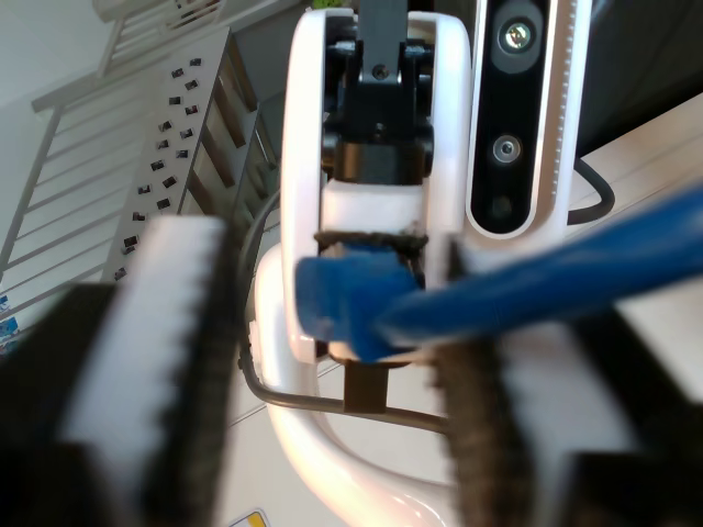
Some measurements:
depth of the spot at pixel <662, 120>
180.3 centimetres
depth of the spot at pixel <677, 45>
140.5 centimetres
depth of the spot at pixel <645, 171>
173.2 centimetres
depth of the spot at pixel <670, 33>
132.6 centimetres
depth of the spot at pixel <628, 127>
175.0 centimetres
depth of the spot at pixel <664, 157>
175.4 centimetres
